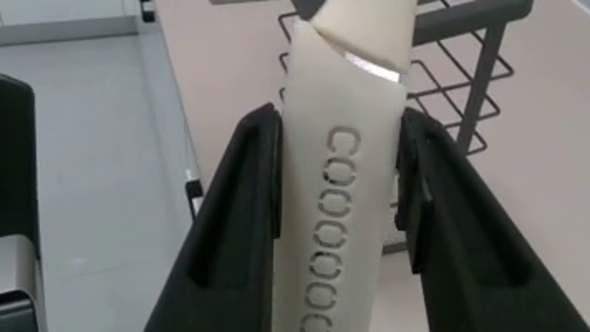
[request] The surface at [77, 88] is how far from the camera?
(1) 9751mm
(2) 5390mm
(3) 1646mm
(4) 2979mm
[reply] 3
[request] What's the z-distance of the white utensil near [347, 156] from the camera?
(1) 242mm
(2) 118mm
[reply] 2
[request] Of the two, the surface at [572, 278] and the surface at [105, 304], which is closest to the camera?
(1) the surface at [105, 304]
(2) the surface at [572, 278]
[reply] 2
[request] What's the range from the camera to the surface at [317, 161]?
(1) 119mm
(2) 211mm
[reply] 1
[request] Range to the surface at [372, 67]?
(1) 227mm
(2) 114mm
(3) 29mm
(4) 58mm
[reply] 2
